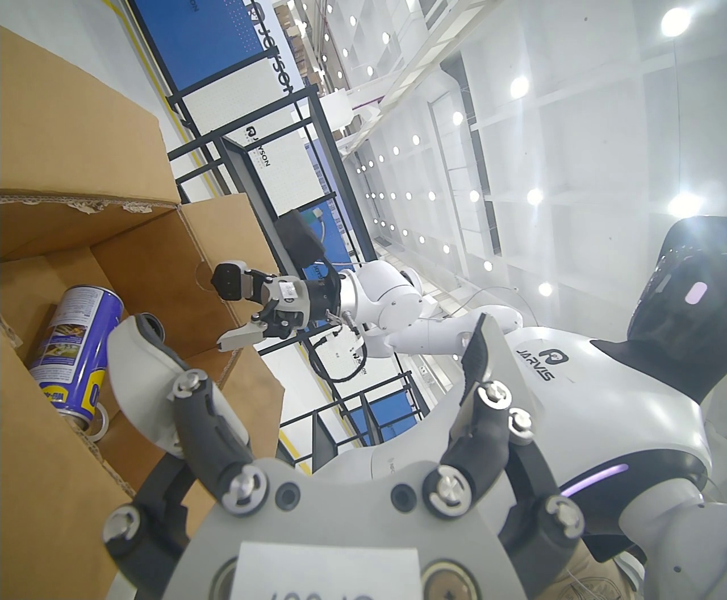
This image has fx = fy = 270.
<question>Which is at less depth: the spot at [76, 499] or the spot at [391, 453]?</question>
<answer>the spot at [76, 499]</answer>
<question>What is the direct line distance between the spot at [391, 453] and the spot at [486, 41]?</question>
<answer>approx. 18.1 ft</answer>
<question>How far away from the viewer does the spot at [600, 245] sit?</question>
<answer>approx. 12.2 ft</answer>
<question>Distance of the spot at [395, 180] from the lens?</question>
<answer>approx. 21.3 ft</answer>
